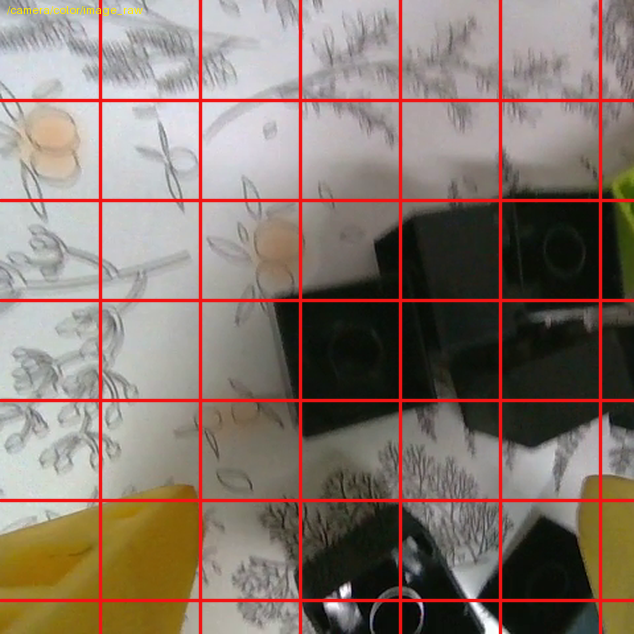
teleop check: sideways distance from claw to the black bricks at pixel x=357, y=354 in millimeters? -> Left by 7mm
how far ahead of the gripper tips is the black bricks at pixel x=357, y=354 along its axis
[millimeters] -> Approximately 32mm
